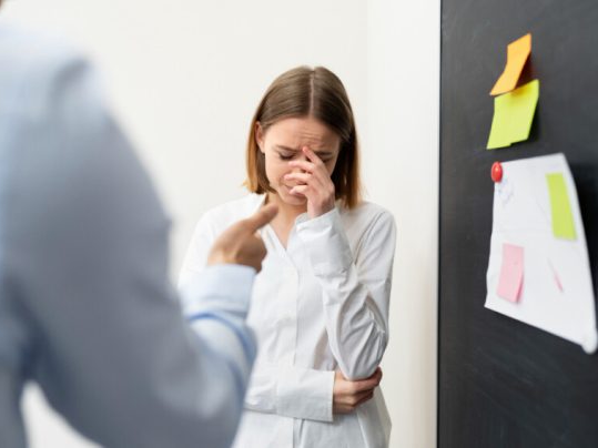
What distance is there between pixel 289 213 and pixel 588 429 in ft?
2.91

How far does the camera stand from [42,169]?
15.3 inches

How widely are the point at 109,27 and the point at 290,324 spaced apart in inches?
61.6

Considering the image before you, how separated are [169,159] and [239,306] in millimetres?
1844

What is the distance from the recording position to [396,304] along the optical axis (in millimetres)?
2091

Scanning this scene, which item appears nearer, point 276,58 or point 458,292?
point 458,292

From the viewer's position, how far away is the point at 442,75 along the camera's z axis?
4.86 ft

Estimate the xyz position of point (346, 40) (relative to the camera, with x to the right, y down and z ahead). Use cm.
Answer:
(19, -74, 236)

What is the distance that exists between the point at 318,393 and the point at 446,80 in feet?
2.67

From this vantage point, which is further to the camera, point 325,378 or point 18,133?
point 325,378

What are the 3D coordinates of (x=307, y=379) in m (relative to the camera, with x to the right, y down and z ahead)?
(0.02, 0.35, 1.33)

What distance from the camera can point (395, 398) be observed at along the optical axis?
2.11 metres

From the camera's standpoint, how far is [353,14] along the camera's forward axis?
7.72ft

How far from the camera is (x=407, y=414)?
1.94 metres

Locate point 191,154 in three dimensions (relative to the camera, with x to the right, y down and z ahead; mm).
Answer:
(-435, -281, 2389)

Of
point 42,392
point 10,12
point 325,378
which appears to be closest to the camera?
point 42,392

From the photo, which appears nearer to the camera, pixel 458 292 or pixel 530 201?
pixel 530 201

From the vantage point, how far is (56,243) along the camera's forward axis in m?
0.40

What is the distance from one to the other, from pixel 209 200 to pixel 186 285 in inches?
68.1

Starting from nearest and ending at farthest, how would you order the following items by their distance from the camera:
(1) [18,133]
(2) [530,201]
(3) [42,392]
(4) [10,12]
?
(1) [18,133]
(3) [42,392]
(2) [530,201]
(4) [10,12]

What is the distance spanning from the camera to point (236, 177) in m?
2.40

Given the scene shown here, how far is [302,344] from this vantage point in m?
1.38

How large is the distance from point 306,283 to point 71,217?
104cm
